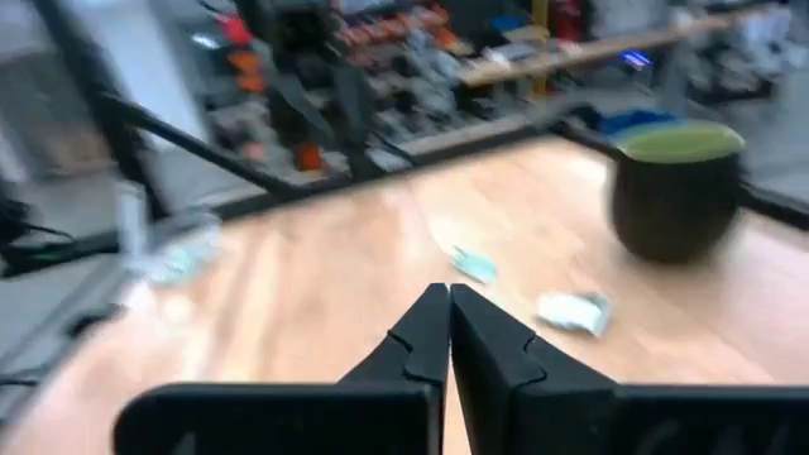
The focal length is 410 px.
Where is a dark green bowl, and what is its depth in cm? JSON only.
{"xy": [678, 182], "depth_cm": 31.5}
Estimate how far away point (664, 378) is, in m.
0.267
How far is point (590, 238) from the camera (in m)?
0.433
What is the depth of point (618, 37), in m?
2.193
